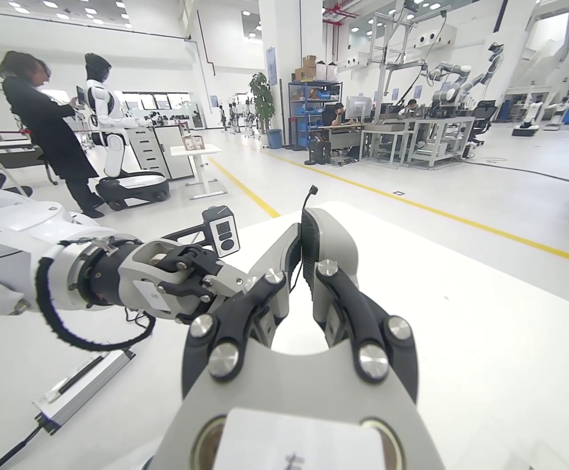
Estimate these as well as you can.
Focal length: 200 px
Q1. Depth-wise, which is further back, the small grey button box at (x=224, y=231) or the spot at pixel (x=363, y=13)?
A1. spot at pixel (x=363, y=13)

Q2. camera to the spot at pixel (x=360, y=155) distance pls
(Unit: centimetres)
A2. 437.1

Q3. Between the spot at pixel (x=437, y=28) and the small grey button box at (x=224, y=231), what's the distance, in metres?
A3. 6.710

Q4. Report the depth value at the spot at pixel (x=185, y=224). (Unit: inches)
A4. 83.5

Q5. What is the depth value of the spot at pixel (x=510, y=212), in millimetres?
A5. 2087

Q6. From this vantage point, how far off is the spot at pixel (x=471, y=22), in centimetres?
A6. 447.5

